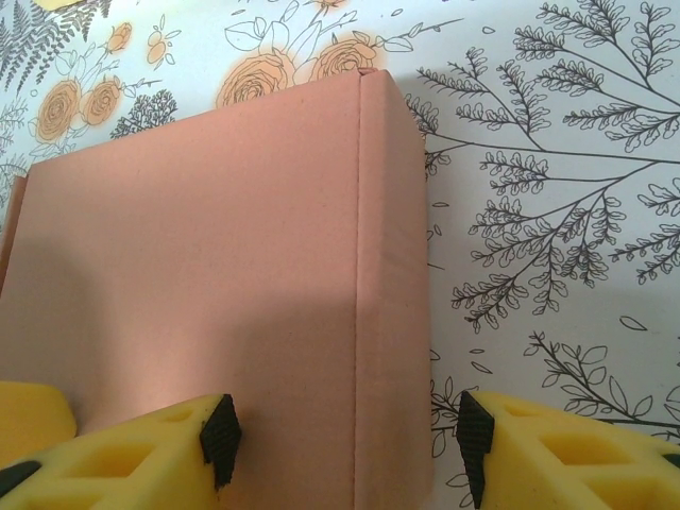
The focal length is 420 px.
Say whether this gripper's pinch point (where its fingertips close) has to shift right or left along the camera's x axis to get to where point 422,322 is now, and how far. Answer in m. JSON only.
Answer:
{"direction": "right", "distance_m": 0.020}

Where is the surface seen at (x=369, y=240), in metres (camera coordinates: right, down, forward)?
(0.006, -0.003, 0.092)

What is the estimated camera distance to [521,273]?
0.113 m

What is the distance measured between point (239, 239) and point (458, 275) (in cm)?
6.2

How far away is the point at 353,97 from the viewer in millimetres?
101

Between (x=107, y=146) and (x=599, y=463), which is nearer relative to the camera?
(x=599, y=463)

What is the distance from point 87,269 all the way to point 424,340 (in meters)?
0.106

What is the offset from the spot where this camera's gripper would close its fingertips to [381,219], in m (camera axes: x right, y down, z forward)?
(0.008, -0.044, 0.000)

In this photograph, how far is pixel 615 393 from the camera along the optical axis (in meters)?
0.098

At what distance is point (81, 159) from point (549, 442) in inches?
6.38

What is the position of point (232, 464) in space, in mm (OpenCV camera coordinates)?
(-24, 46, 90)

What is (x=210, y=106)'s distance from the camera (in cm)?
18.4

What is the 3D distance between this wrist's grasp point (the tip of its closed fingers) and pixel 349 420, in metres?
0.009

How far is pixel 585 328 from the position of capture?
0.340 ft

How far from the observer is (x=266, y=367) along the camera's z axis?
9.5 centimetres

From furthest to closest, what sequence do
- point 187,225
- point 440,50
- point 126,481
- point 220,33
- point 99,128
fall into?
point 99,128 → point 220,33 → point 440,50 → point 187,225 → point 126,481

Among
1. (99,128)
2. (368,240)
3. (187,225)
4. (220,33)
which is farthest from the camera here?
(99,128)

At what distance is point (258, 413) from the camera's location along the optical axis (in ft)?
0.306

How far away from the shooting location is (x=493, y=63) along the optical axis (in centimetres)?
13.0

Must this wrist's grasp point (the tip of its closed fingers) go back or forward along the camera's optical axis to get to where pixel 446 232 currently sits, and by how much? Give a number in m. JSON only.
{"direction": "forward", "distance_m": 0.031}

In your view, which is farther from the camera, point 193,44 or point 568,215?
point 193,44

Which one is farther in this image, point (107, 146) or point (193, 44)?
point (193, 44)

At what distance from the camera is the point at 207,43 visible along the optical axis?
0.640ft

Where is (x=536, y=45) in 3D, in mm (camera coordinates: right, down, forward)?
(59, -64, 126)

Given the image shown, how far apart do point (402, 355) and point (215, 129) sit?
82 mm

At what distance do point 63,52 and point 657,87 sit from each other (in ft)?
1.006

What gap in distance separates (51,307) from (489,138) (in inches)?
5.88
